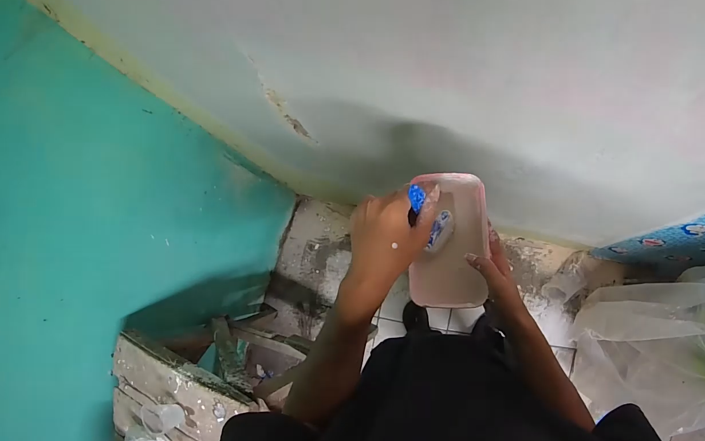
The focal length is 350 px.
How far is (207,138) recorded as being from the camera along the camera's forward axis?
3.171 feet

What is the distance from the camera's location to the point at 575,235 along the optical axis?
1047 millimetres

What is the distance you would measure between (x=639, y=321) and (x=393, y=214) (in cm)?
89.8

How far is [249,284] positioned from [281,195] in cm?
40.7

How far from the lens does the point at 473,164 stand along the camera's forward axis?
2.562 feet

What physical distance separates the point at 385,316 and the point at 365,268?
1.180 meters

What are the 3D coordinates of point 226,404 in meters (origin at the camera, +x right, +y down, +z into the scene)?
(-0.264, 0.365, 0.612)

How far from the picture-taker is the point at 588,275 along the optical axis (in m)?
1.278

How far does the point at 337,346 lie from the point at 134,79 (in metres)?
0.740

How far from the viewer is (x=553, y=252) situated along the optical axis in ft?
4.487

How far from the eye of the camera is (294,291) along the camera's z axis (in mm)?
1660

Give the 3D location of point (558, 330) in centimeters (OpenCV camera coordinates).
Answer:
(88.7, 46.9, 128.4)

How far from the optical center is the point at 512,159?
692 millimetres

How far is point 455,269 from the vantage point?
49.4cm

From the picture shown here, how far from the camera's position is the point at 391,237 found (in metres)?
0.368

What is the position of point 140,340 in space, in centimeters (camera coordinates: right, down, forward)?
(-52.9, 28.3, 71.8)
